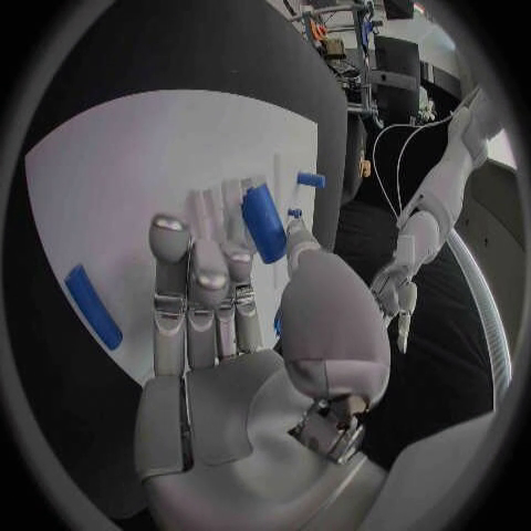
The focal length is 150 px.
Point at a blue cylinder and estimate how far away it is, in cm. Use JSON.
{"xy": [259, 210], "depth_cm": 13.0}
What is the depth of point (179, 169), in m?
0.097
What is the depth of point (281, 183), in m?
0.197
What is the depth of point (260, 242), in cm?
14.0
